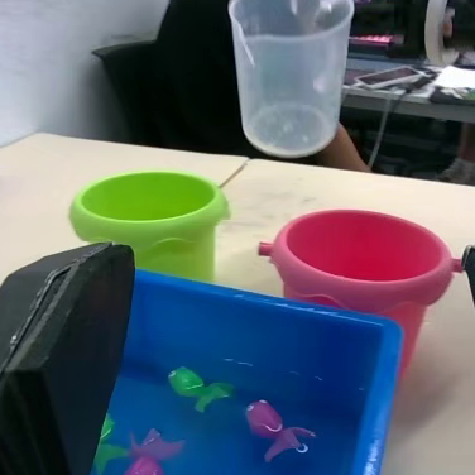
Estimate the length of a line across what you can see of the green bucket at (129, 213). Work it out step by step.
Physical span ≈ 10.5 cm
Endpoints: (73, 201), (214, 232)
Span in the image = √((214 − 73)² + (232 − 201)²) = 144 px
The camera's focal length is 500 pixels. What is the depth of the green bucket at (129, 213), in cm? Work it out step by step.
Depth = focal length × physical span ÷ span in the image = 500 × 10.5 ÷ 144 = 36.5 cm
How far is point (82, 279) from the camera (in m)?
0.07
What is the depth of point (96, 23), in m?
0.92
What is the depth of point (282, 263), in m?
0.30
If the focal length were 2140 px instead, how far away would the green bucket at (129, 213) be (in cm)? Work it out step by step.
Depth = focal length × physical span ÷ span in the image = 2140 × 10.5 ÷ 144 = 156.0 cm
